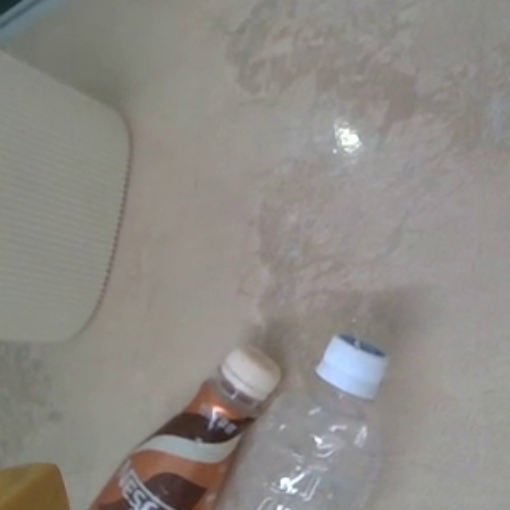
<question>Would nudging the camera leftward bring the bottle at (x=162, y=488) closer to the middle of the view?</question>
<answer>Yes</answer>
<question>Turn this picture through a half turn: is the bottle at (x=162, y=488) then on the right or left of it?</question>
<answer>Right</answer>
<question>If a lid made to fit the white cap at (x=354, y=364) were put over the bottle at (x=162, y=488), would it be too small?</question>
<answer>Yes</answer>
